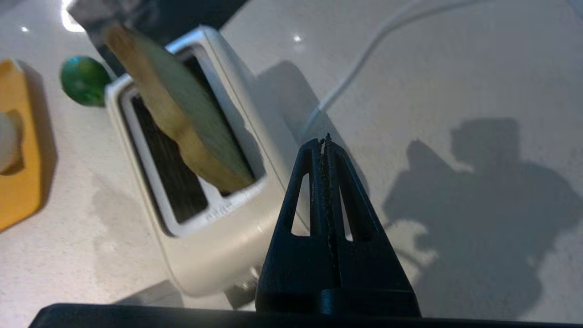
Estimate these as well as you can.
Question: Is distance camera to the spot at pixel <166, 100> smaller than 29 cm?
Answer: yes

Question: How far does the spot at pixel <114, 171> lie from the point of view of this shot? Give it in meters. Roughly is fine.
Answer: about 0.45 m

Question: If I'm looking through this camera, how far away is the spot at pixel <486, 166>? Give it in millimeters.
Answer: about 342 mm

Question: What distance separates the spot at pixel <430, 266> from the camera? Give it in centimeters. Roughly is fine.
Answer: about 33 cm

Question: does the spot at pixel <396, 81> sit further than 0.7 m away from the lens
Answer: no

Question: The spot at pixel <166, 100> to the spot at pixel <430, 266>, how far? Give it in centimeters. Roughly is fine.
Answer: about 32 cm

